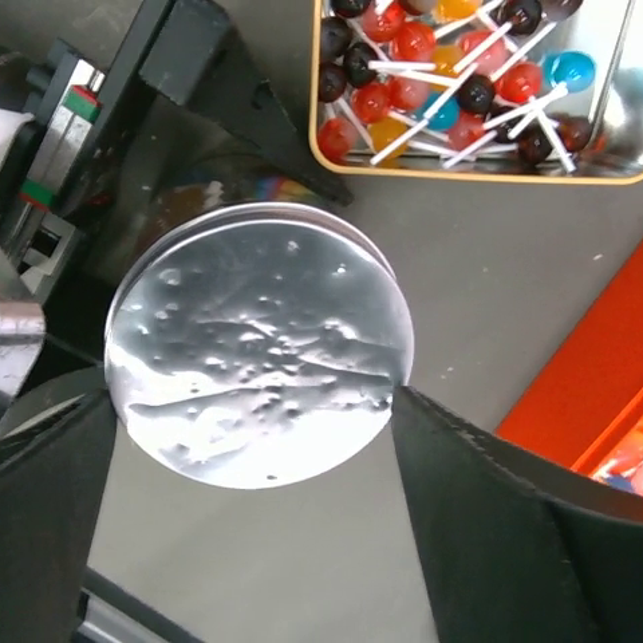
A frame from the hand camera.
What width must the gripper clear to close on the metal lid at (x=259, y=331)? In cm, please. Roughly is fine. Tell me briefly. 8 centimetres, roughly.
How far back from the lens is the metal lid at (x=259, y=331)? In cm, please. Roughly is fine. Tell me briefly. I'd estimate 14 centimetres.
